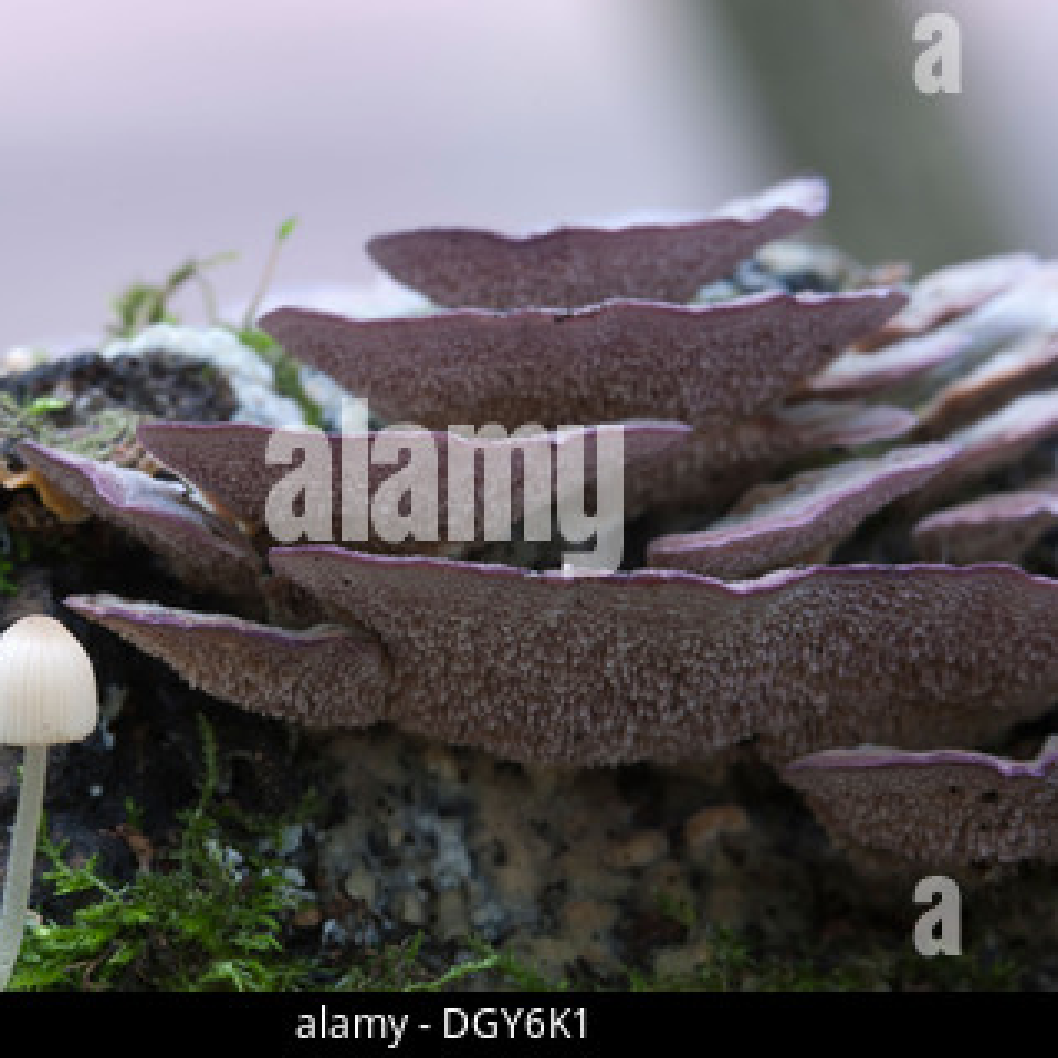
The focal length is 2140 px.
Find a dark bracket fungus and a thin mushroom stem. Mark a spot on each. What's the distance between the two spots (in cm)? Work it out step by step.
Dark bracket fungus: pixel (585, 356), depth ≈ 19.3 cm
Thin mushroom stem: pixel (18, 870), depth ≈ 17.4 cm
Offset in the image plane ≈ 6.4 cm
Depth offset = 19.3 − 17.4 = 1.9 cm
Total distance = √(offset in the image plane² + depth offset²) = √(6.4² + 1.9²) = 6.7 cm
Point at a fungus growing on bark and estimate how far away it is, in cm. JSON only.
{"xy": [664, 648], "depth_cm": 18.7}
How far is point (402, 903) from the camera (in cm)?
20.4
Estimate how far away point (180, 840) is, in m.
0.195
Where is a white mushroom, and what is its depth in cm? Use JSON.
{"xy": [34, 724], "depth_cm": 16.7}
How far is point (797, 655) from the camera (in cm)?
19.1
